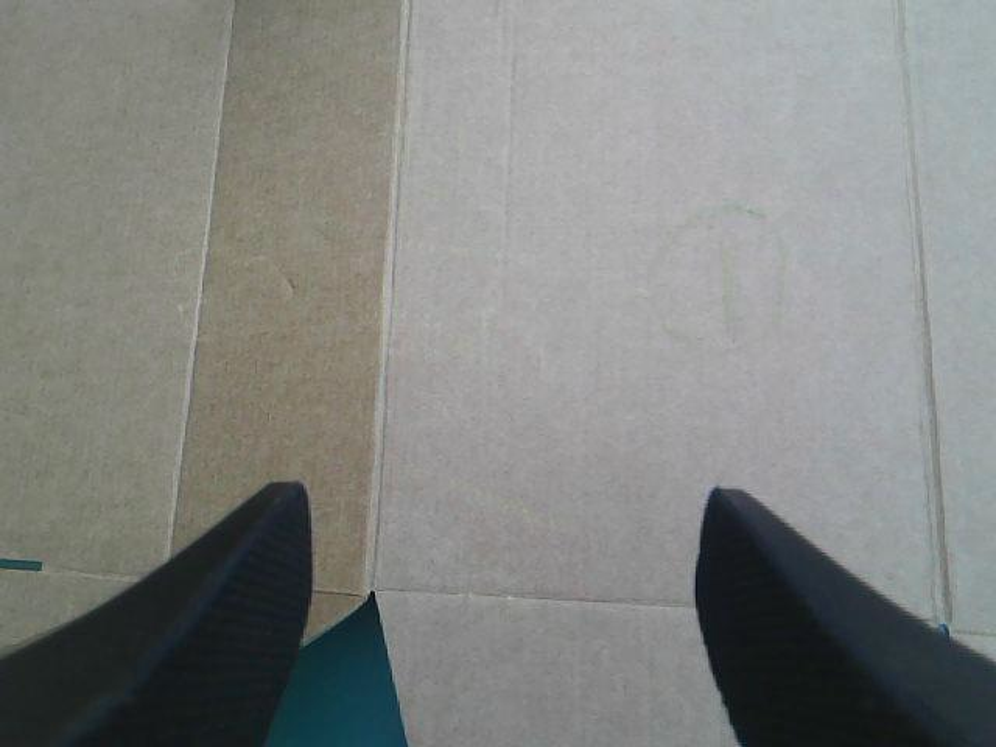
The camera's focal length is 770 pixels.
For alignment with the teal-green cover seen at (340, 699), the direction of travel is left.
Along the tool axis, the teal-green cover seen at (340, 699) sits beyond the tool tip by 0.115 m.
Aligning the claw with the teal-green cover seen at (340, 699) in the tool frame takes 0.059 m to the left and 0.150 m down.
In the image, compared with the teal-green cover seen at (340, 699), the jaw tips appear higher.
